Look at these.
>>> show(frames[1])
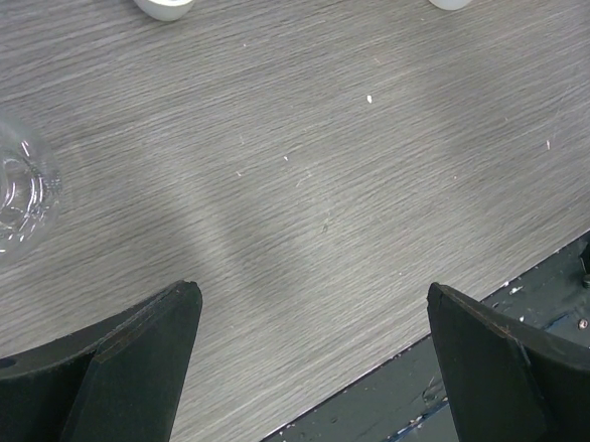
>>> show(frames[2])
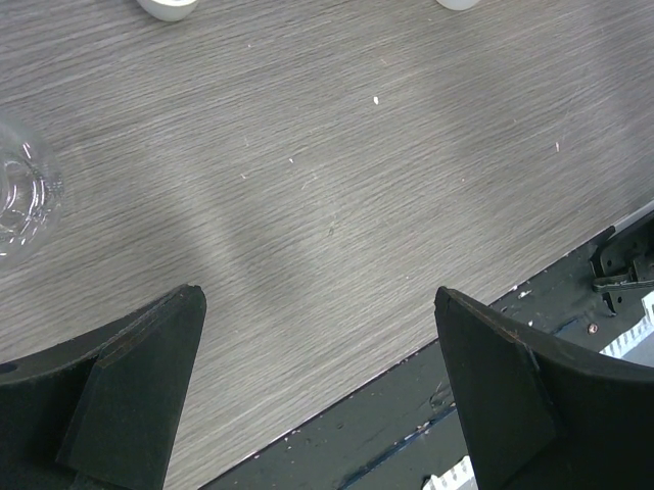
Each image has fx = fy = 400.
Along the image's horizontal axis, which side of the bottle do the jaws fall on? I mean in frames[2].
right
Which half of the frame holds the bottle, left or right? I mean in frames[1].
left
